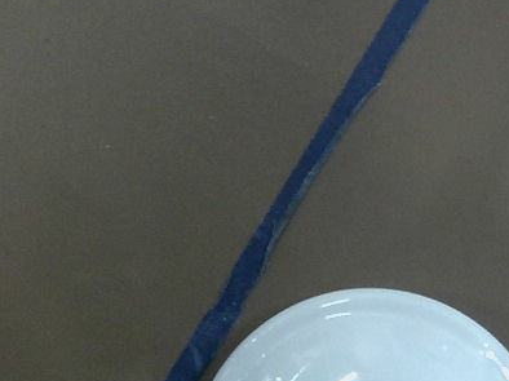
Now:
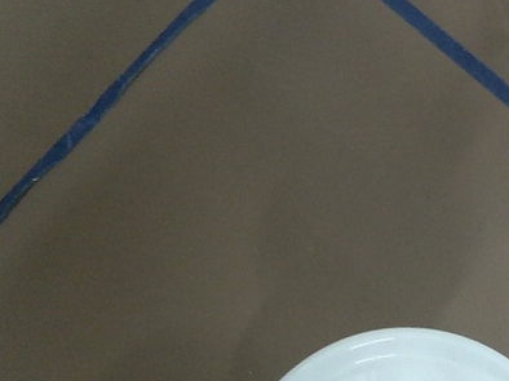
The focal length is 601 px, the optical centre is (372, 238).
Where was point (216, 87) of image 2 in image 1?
[423, 218]
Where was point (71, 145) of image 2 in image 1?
[203, 364]
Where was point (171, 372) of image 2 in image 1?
out of view
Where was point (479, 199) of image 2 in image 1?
out of view
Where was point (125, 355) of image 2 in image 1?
out of view
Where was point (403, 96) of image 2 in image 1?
out of view
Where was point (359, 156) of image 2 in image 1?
out of view
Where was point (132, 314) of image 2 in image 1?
out of view
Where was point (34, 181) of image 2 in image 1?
out of view
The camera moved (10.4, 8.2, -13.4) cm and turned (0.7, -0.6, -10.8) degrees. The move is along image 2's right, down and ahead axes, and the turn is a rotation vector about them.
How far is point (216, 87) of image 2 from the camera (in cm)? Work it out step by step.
Match in image 1: (423, 218)
Lens distortion: small
Corrected for the turn = (423, 218) rotated by (-0.7, 0.6, 10.8) degrees = (431, 236)
Parallax in x = 431 - 216 = 215 px
Pixels from centre = 431 - 372 = 59 px
Depth = (focal length * move right - pixels from centre * move ahead) / parallax = (601 * 10.4 - 59 * (-13.4)) / 215 = (6250.4 - (-790.6)) / 215 = 7041 / 215 = 32.7 cm
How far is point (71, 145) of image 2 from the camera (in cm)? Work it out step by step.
Match in image 1: (203, 364)
Lens distortion: small
Corrected for the turn = (203, 364) rotated by (-0.7, 0.6, 10.8) degrees = (188, 338)
Parallax in y = 338 - 145 = 193 px
Pixels from centre = 338 - 238 = 100 px
Depth = (focal length * move down - pixels from centre * move ahead) / parallax = (601 * 8.2 - 100 * (-13.4)) / 193 = (4928.2 - (-1340)) / 193 = 6268.2 / 193 = 32.5 cm
